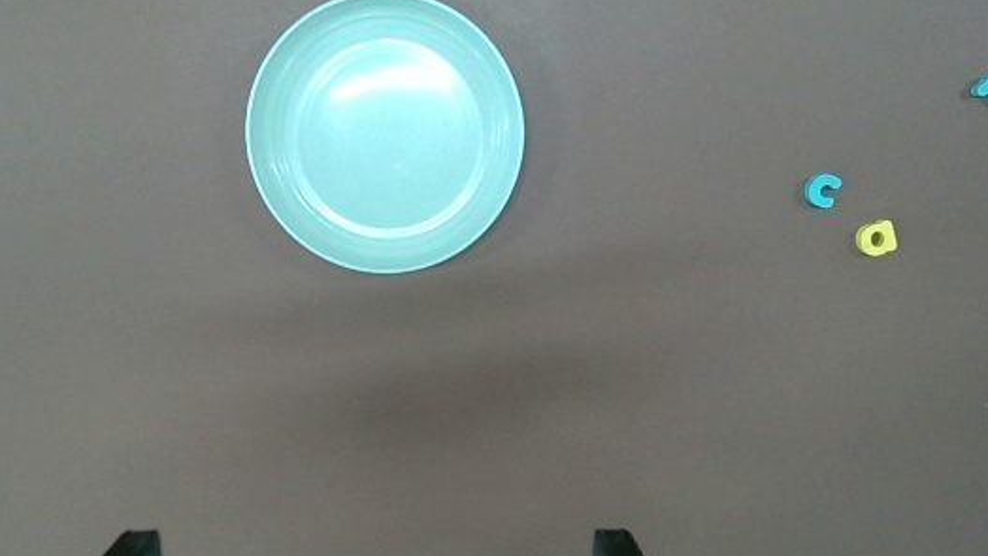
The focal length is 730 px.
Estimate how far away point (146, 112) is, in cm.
54.6
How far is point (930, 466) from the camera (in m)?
0.58
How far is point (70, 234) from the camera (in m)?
0.56
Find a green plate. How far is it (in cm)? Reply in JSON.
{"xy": [385, 129], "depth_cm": 53.5}
